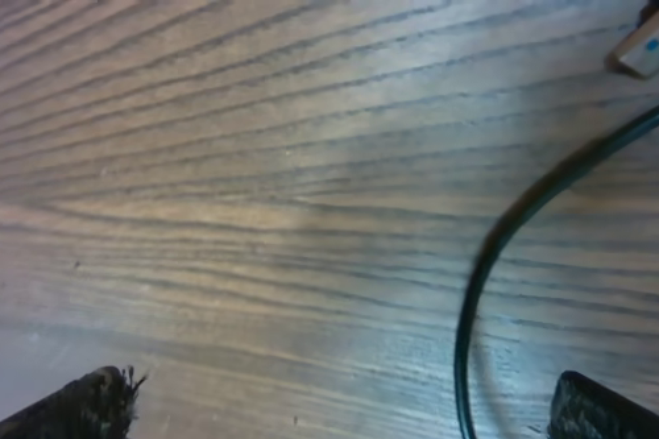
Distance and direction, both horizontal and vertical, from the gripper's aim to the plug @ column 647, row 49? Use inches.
2.8 inches to the right, then 2.7 inches up
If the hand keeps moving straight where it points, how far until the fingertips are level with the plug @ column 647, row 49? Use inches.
about 1.5 inches
